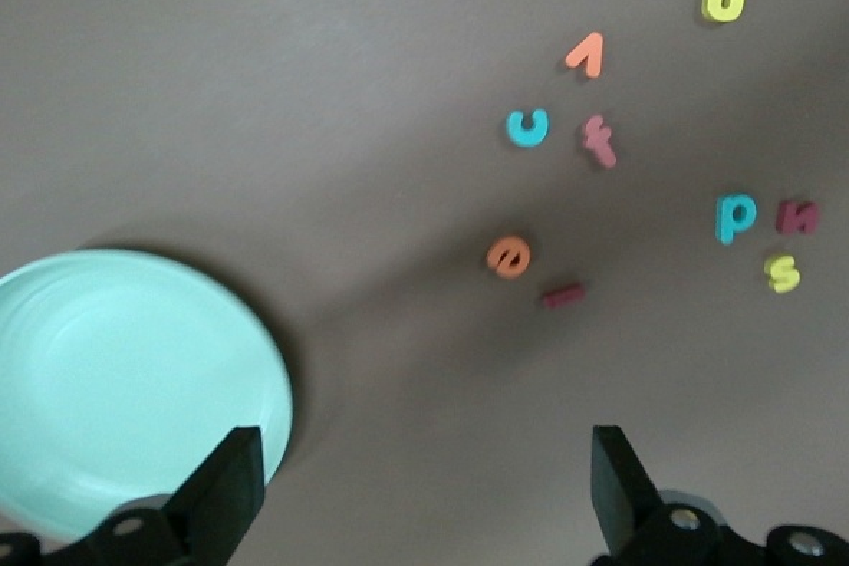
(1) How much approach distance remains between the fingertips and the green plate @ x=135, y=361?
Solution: 0.178 metres along the approach axis.
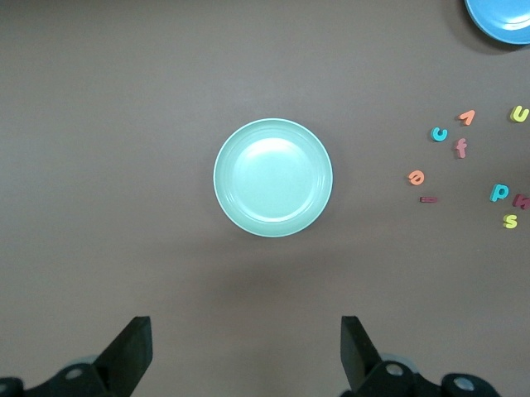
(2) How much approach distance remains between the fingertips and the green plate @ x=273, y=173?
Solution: 0.396 metres along the approach axis.
